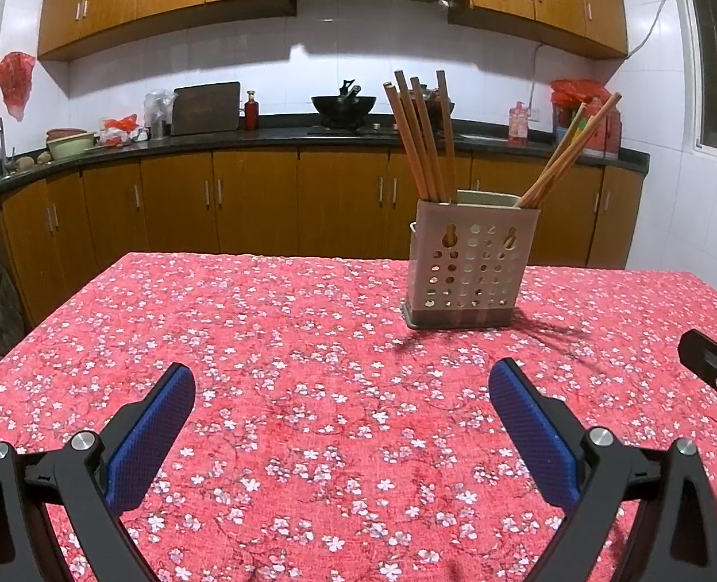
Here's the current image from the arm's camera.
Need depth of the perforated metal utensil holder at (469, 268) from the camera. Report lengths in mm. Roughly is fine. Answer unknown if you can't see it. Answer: Judging by eye, the perforated metal utensil holder at (469, 268) is 362 millimeters from the camera.
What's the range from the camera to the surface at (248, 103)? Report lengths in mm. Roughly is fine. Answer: The depth of the surface at (248, 103) is 1683 millimeters.
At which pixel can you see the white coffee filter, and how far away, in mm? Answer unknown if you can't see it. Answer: unknown
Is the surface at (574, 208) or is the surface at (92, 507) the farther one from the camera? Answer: Depth comparison of the surface at (574, 208) and the surface at (92, 507): the farther is the surface at (574, 208).
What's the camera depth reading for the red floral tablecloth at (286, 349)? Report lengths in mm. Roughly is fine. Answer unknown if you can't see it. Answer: The depth of the red floral tablecloth at (286, 349) is 346 millimeters.
